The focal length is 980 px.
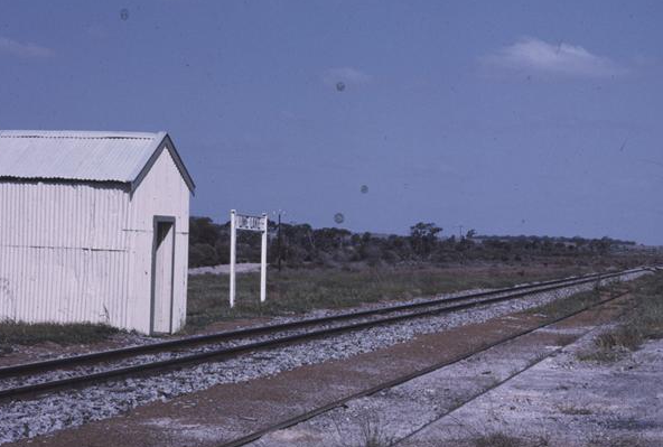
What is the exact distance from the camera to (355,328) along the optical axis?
2224 cm

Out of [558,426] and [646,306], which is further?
[646,306]

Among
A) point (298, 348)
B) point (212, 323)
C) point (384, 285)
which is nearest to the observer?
point (298, 348)

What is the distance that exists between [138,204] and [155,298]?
2.28 m

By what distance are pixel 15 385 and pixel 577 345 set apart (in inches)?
462

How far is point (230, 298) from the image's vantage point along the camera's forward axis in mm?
29596

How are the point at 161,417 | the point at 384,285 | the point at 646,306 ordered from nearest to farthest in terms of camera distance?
the point at 161,417 → the point at 646,306 → the point at 384,285

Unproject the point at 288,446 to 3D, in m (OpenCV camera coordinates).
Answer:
(-0.42, 2.20, 9.70)

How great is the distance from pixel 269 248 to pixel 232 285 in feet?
159

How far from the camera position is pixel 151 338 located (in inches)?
792

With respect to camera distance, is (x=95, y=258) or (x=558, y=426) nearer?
(x=558, y=426)

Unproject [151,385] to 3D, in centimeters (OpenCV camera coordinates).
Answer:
(-241, 218, 1320)

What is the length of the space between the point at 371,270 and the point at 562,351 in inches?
1783

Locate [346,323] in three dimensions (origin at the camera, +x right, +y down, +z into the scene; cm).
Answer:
(39, 256, 2509)

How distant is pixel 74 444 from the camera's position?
9519 millimetres

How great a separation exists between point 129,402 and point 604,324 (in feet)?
57.3

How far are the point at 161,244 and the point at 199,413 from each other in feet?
35.8

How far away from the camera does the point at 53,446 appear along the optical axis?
30.8 feet

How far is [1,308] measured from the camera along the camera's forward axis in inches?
804

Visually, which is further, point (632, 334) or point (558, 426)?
point (632, 334)

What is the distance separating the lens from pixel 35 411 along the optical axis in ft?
36.1

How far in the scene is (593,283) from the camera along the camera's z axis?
171 ft

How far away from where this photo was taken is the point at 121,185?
2011 cm
